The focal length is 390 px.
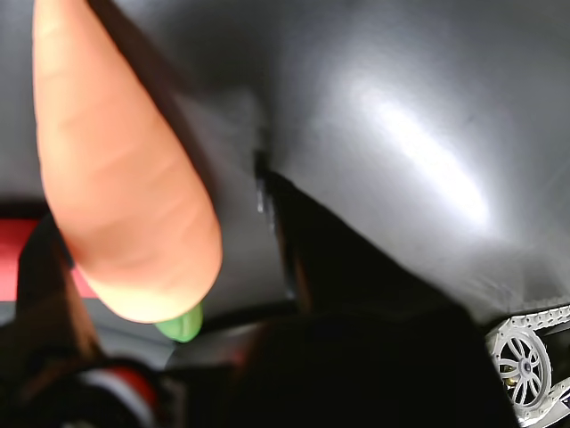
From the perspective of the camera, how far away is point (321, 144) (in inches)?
4.86

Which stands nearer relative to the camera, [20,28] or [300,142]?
[20,28]

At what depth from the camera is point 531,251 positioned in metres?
0.201

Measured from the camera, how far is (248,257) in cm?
17.1

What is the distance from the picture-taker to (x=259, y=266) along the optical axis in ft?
0.585

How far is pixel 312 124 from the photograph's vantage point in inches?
4.60

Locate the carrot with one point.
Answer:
(125, 178)

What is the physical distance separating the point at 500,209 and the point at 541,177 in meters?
0.027

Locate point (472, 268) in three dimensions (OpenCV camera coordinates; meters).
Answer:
(0.119, 0.032, 0.206)

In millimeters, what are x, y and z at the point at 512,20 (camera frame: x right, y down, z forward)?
(74, -61, 85)

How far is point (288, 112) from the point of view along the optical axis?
0.369ft

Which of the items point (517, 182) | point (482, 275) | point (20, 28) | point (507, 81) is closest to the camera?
point (20, 28)

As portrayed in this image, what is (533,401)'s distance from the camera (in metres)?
0.254

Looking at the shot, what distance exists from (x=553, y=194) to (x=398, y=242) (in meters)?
0.094

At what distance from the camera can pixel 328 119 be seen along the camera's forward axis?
0.379 ft

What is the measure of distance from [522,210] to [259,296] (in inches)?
5.84

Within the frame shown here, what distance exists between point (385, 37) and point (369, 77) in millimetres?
14

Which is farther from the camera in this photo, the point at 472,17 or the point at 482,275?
the point at 482,275
